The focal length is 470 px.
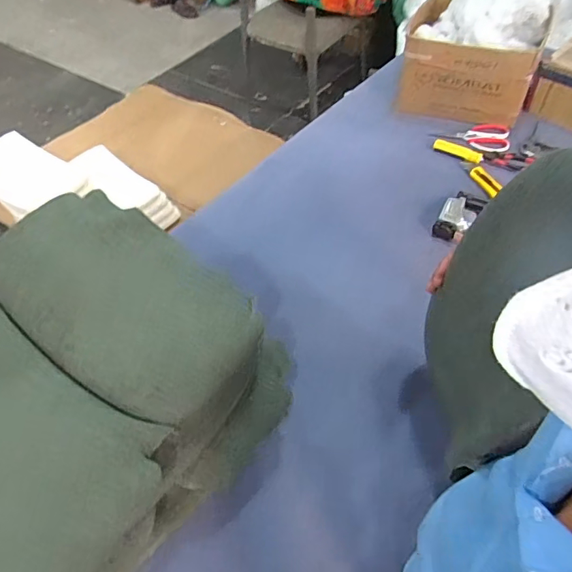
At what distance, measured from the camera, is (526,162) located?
1.06 metres

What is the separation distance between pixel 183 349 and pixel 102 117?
79.98 inches

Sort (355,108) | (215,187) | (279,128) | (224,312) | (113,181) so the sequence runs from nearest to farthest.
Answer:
(224,312)
(355,108)
(113,181)
(215,187)
(279,128)

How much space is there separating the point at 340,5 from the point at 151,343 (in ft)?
6.47

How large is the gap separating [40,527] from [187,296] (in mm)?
303

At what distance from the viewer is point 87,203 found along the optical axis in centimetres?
75.6

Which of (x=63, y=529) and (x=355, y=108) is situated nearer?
(x=63, y=529)

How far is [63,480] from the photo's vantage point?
48.2 cm

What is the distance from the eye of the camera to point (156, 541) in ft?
2.12

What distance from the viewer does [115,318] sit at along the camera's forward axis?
638mm

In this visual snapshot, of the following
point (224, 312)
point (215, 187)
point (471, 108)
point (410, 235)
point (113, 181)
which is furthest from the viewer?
point (215, 187)

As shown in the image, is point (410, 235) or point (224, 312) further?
point (410, 235)

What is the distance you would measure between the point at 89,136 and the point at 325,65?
1237mm

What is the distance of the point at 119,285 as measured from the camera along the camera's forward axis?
664mm

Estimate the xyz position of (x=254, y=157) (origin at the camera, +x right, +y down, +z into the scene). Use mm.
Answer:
(-151, -614, 2247)

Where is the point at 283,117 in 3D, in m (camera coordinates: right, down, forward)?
(-0.012, -0.919, 2.580)

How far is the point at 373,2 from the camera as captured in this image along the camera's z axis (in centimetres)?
210.3

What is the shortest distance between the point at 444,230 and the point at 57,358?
734mm

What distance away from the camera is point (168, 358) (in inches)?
23.01

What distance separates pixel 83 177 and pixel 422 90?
1.17 m

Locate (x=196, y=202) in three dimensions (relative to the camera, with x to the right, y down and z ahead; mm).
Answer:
(-406, -379, 2150)

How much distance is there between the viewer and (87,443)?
0.51 meters

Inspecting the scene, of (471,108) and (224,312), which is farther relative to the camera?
(471,108)
